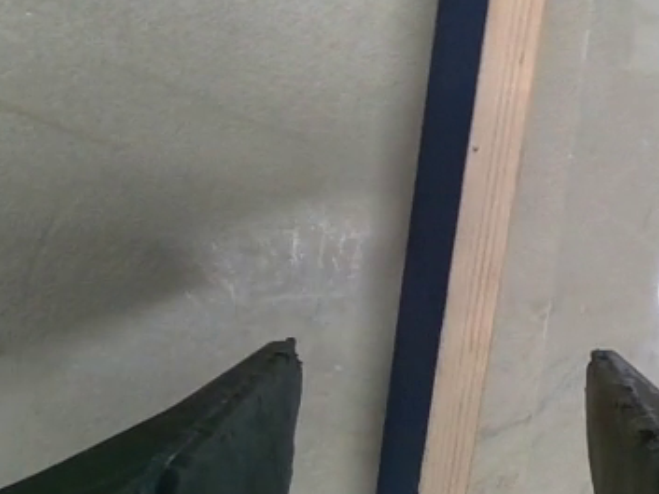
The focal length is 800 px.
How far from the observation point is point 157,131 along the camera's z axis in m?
0.16

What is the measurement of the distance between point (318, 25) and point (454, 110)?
34 mm

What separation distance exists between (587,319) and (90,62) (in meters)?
0.15

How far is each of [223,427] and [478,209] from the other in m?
0.09

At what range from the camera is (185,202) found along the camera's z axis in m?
0.16

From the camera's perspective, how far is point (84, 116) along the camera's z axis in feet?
0.49

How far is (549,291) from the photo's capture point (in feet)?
0.70

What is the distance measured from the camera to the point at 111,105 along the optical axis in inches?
5.97

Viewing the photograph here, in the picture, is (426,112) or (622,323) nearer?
(426,112)

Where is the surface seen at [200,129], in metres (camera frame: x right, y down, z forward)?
(-0.024, -0.022, 0.159)

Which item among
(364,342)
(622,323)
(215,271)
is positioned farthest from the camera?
(622,323)

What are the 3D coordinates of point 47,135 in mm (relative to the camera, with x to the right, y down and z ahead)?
(-47, -19, 149)

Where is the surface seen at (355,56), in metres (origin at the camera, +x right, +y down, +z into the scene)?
(0.006, -0.039, 0.167)

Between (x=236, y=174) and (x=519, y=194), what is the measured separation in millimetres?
73

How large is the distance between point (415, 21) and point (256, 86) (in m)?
0.04

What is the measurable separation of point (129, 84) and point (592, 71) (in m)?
0.11

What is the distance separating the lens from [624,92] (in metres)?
0.20

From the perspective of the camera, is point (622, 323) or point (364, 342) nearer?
point (364, 342)

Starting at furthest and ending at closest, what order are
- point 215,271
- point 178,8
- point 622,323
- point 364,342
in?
point 622,323 → point 364,342 → point 215,271 → point 178,8

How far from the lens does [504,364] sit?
0.22m

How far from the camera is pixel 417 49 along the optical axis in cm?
17.2

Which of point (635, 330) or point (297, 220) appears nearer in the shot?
point (297, 220)

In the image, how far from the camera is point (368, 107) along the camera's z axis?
172 millimetres
